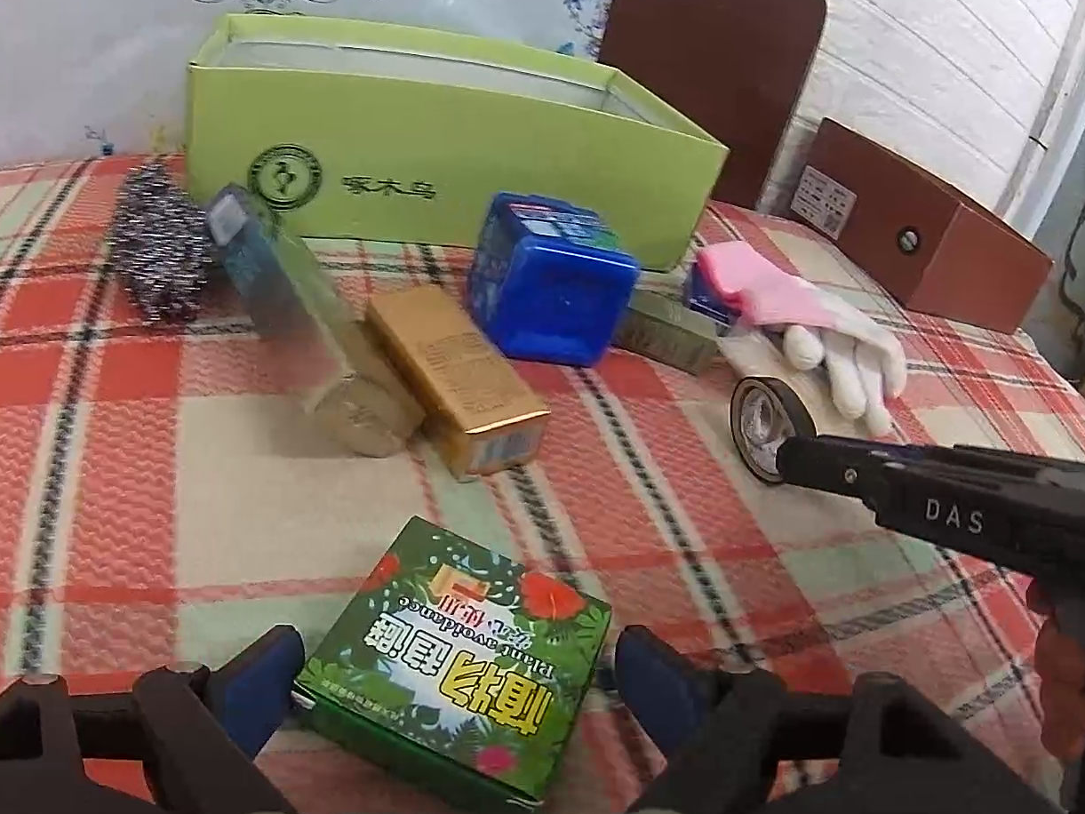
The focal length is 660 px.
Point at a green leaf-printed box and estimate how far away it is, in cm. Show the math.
Location: (461, 666)
Endpoints: (339, 616), (576, 721)
Apparent size = √((576 - 339)² + (721 - 616)²) = 259 px
Physical size ≈ 5.7 cm
Depth = focal length × physical size / apparent size = 660 × 5.7 / 259 = 14.5 cm
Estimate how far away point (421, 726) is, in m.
0.128
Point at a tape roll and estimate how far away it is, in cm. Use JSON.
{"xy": [761, 418], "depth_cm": 25.0}
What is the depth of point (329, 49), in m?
0.360
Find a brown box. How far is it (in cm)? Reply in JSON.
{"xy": [922, 228], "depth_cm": 42.1}
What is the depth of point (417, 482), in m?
0.213
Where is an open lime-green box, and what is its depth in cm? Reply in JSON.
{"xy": [450, 149], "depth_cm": 28.7}
